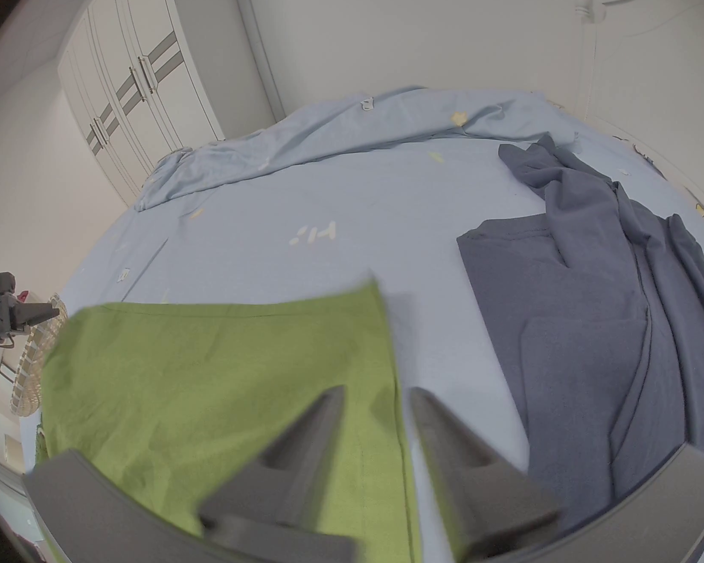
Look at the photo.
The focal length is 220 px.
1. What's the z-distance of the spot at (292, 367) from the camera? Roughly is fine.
Roughly 14 centimetres from the viewpoint.
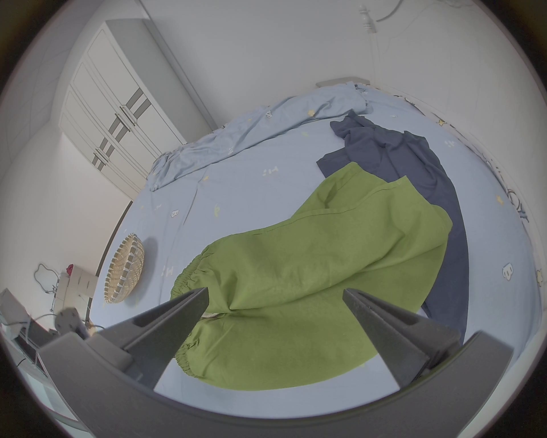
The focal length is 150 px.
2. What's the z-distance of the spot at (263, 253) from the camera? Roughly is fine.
Roughly 26 centimetres from the viewpoint.
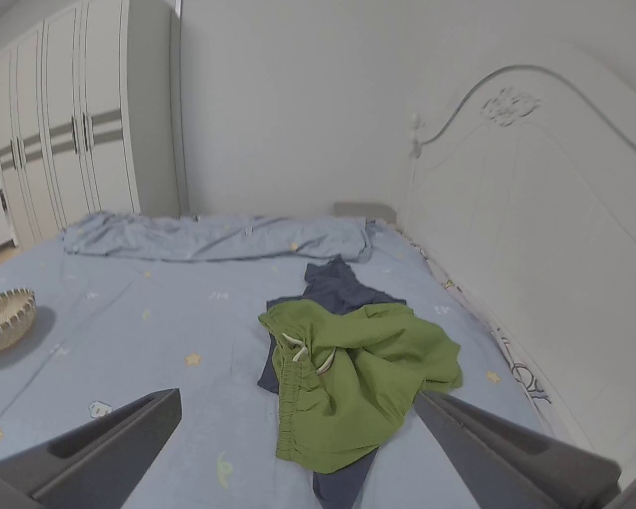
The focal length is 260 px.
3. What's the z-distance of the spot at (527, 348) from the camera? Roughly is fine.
Roughly 45 centimetres from the viewpoint.
